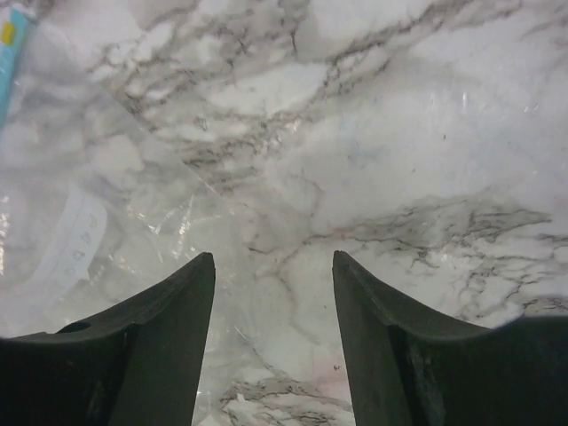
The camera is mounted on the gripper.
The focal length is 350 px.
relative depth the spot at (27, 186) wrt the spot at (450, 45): 10 centimeters.
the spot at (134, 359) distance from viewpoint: 7 centimeters.
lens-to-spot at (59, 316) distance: 30 centimeters.
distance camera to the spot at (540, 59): 17 centimeters.
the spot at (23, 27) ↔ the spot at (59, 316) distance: 23 centimeters.
